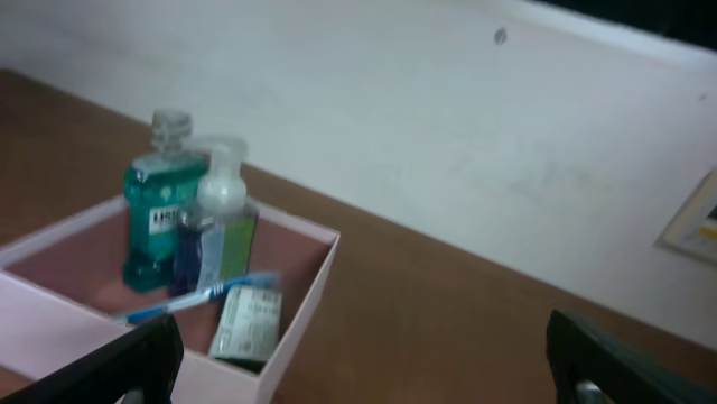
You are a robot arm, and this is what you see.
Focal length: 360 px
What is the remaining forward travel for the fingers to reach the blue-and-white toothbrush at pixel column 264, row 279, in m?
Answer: About 0.237 meters.
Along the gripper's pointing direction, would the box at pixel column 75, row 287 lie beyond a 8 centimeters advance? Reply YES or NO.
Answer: YES
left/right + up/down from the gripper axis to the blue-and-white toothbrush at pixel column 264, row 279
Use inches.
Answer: Move the gripper 3.8 inches to the left and 6.3 inches down.
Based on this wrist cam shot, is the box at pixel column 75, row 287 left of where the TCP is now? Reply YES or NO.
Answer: YES
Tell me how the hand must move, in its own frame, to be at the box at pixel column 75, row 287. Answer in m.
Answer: In gripper coordinates, the offset from the fingertips to the box at pixel column 75, row 287 is 0.240 meters to the left, 0.124 meters down and 0.175 meters forward.
